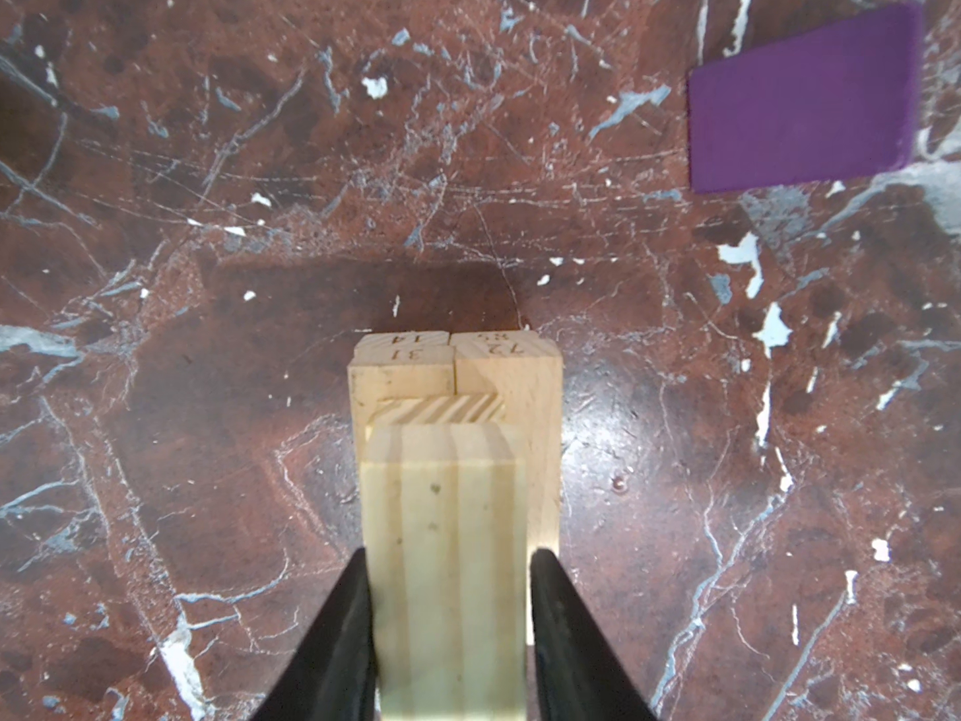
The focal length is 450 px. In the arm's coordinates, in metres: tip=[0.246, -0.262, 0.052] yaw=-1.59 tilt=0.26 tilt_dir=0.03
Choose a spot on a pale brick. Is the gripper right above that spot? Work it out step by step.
Pale brick: pixel (447, 499)
Spot straight below the gripper: (456, 581)
Offset right in the picture ≈ -0.001 m
Offset up in the picture ≈ 0.026 m
Picture right, in the arm's axes = (cos(yaw), sin(yaw)) = (cos(-1.59), sin(-1.59)) = (-0.019, -1.000)
Picture up, in the arm's axes = (-sin(yaw), cos(yaw)) = (1.000, -0.019)
Move = offset right × picture right + offset up × picture up = -0.001 × (-0.019, -1.000) + 0.026 × (1.000, -0.019) = (0.026, 0.001) m
Goal = tip + move = (0.246, -0.262) + (0.026, 0.001) = (0.272, -0.261) m
Length of the move = √(0.026² + 0.001²) = 0.026 m
Lined up (within 0.02 m)? 0.026 ≥ 0.02, so no
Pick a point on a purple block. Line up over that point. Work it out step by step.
Purple block: pixel (803, 102)
Spot straight below the gripper: (456, 581)
Offset right in the picture ≈ 0.077 m
Offset up in the picture ≈ 0.094 m
Picture right, in the arm's axes = (cos(yaw), sin(yaw)) = (cos(-1.59), sin(-1.59)) = (-0.019, -1.000)
Picture up, in the arm's axes = (-sin(yaw), cos(yaw)) = (1.000, -0.019)
Move = offset right × picture right + offset up × picture up = 0.077 × (-0.019, -1.000) + 0.094 × (1.000, -0.019) = (0.093, -0.079) m
Goal = tip + move = (0.246, -0.262) + (0.093, -0.079) = (0.339, -0.341) m
Length of the move = √(0.093² + (-0.079)²) = 0.122 m
Lined up to begin with (within 0.02 m)? 0.122 ≥ 0.02, so no
